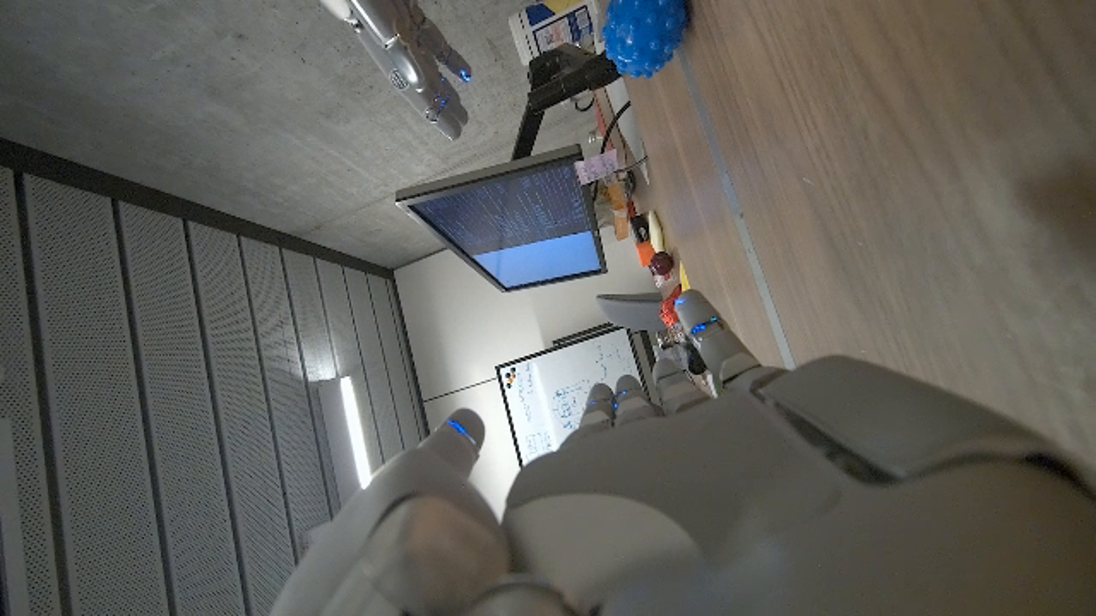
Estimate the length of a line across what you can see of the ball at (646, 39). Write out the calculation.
Real size ≈ 5.6 cm
Edge pixels: (605, 39), (682, 39)
Size in pixels = 682 - 605 = 77 px
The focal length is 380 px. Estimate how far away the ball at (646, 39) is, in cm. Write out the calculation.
Depth = focal length · real size / size in pixels = 380 · 5.6 / 77 = 27.6 cm
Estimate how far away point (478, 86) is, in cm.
134.3
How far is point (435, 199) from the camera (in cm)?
75.0
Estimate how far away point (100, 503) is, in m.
1.018
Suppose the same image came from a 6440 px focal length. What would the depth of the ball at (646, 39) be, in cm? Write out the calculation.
Depth = focal length · real size / size in pixels = 6440 · 5.6 / 77 = 468.4 cm
